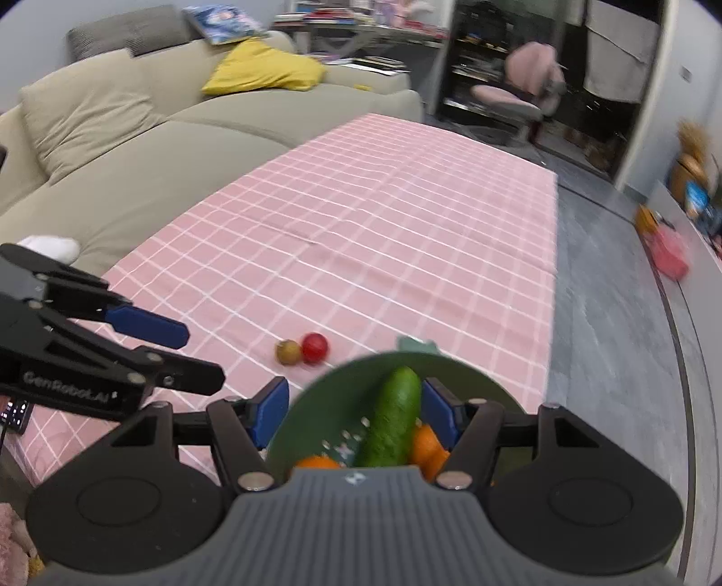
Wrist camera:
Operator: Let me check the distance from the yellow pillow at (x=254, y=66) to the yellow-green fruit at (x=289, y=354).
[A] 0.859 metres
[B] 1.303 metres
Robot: B
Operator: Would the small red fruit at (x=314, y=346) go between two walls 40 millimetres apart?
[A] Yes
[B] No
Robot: A
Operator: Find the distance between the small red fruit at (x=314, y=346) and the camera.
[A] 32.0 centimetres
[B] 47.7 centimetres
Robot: A
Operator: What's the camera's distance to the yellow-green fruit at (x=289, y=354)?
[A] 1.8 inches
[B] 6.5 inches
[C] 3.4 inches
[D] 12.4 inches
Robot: D
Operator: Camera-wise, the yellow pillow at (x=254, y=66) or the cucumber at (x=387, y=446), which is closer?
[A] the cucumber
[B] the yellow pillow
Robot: A
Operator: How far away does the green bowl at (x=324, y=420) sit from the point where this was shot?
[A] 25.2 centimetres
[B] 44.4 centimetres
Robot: A
